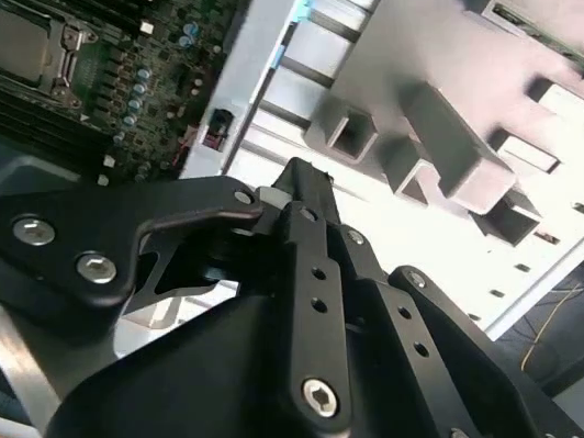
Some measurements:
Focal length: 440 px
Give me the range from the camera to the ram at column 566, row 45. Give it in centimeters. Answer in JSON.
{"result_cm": 31.6}
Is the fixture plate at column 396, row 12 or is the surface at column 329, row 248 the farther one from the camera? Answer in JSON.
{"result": "fixture plate at column 396, row 12"}
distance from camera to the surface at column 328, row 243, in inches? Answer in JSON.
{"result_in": 5.2}
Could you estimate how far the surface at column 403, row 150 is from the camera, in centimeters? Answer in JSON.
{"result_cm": 36.4}
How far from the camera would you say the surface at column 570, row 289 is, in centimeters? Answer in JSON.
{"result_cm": 152.7}
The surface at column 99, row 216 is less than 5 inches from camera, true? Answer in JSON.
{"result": true}
